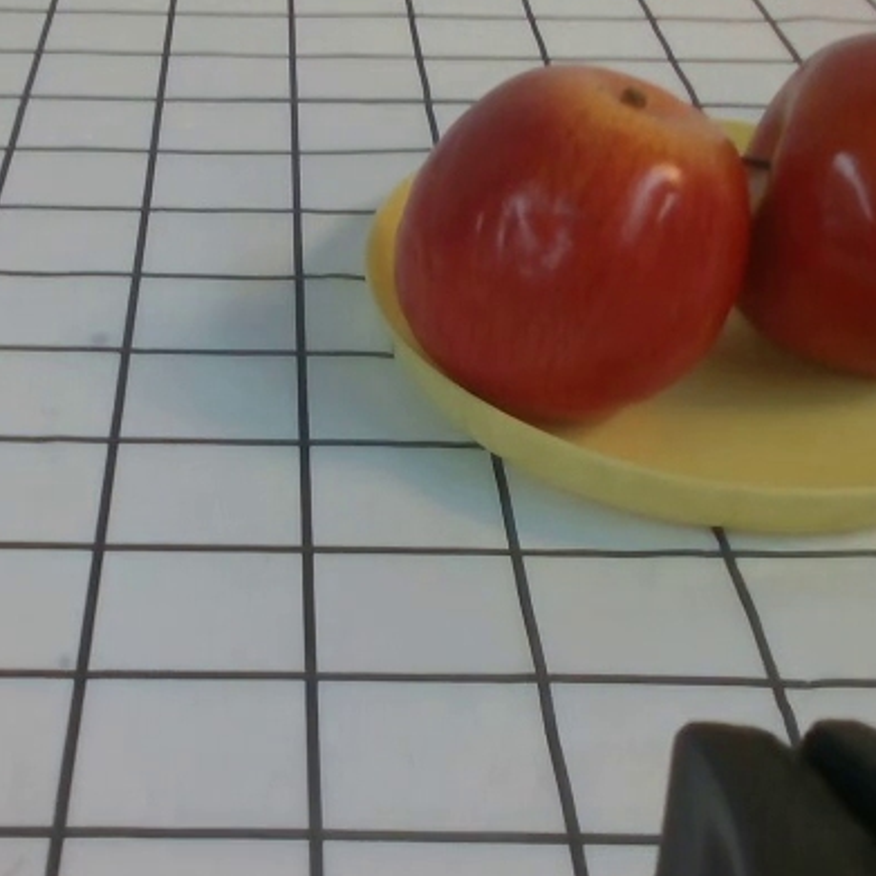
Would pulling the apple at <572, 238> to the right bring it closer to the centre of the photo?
no
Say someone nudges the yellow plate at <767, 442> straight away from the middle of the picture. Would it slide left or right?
right
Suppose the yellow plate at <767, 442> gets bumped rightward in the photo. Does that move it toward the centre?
no
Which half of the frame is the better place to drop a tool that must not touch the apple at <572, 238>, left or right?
left
